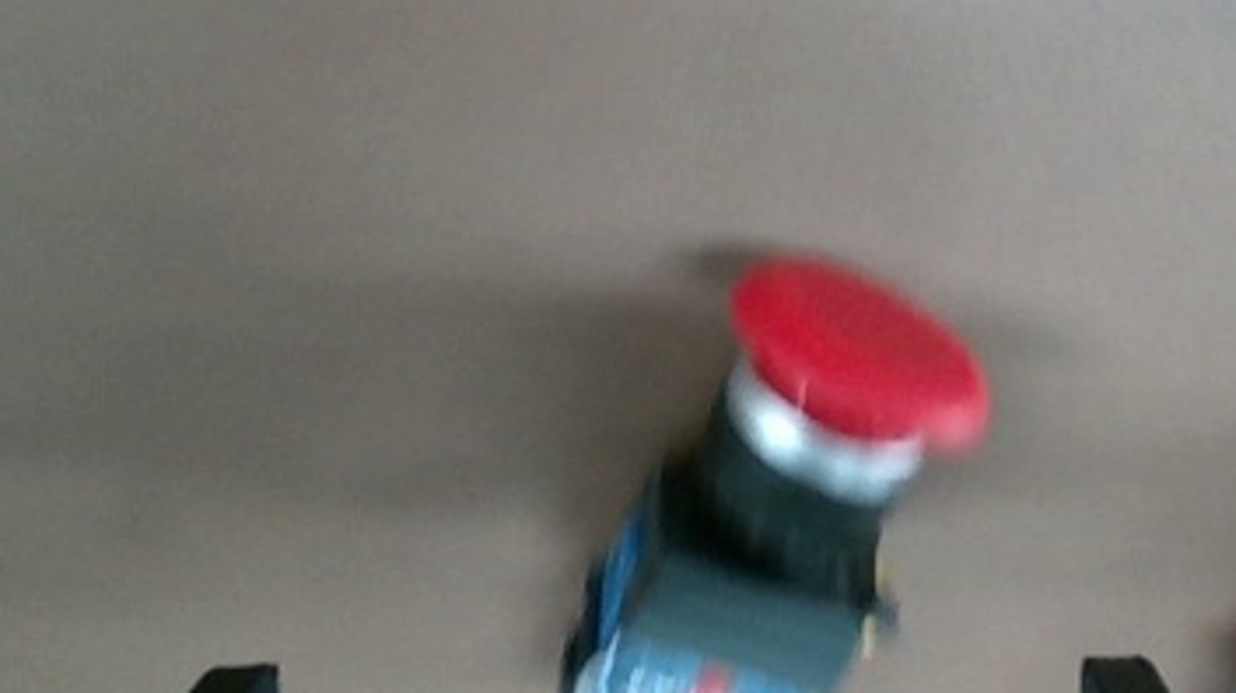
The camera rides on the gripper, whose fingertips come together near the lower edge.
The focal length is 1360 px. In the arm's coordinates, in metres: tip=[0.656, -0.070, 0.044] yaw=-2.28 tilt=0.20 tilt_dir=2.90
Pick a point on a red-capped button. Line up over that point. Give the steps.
Red-capped button: at (852, 351)
Going straight down, the gripper lands at: (677, 599)
Error right in the image ≈ 0.024 m
Error up in the image ≈ 0.031 m
Image right, in the arm's axes = (cos(yaw), sin(yaw)) = (cos(-2.28), sin(-2.28)) = (-0.651, -0.759)
Image up, in the arm's axes = (-sin(yaw), cos(yaw)) = (0.759, -0.651)
Move = error right · image right + error up · image up = 0.024 · (-0.651, -0.759) + 0.031 · (0.759, -0.651) = (0.008, -0.038) m
Target = tip + move = (0.656, -0.070) + (0.008, -0.038) = (0.664, -0.108) m
Distance to move = √(0.008² + (-0.038)²) = 0.039 m
Already lined up (within 0.02 m)? 0.039 ≥ 0.02, so no
